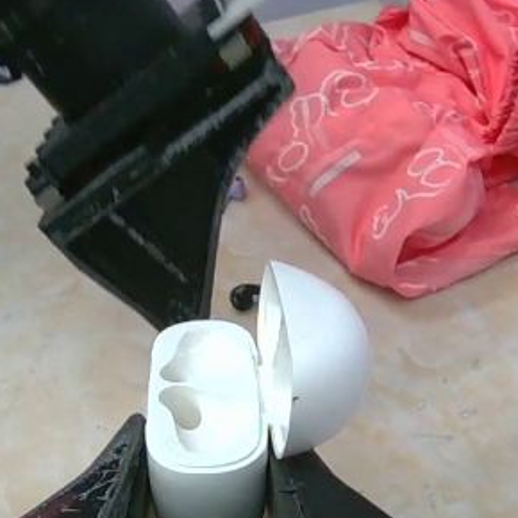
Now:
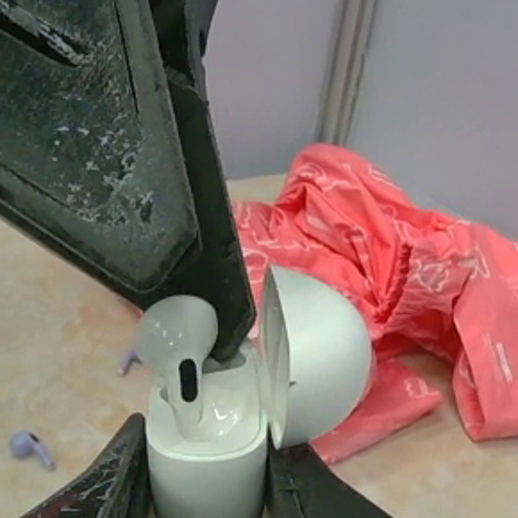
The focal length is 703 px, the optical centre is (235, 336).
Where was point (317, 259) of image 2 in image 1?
[421, 79]
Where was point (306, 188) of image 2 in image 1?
[411, 0]
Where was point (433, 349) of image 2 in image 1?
out of view
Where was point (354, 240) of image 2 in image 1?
[463, 53]
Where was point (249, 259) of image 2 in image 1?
[344, 82]
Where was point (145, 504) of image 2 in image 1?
on the gripper
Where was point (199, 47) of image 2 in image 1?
moved
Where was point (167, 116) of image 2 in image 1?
moved
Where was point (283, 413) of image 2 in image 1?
moved
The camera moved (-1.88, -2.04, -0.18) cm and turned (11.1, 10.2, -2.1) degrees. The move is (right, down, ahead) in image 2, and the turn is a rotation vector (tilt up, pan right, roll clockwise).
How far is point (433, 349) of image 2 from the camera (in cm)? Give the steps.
In image 1: out of view, so can't triangulate
Depth by eye ≈ 55.1 cm
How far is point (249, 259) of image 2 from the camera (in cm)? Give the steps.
In image 1: (344, 82)
Lens distortion: small
Corrected for the turn = (344, 82) rotated by (-11.1, -10.2, 2.1) degrees = (222, 232)
Shift in x = 222 − 249 = -27 px
Pixels from centre = 222 − 235 = -13 px
Depth = (focal length × move right − pixels from centre × move ahead) / shift = (703 × (-1.88) − (-13) × (-0.18)) / (-27) = (-1321.64 − 2.34) / (-27) = -1323.98 / (-27) = 49.0 cm
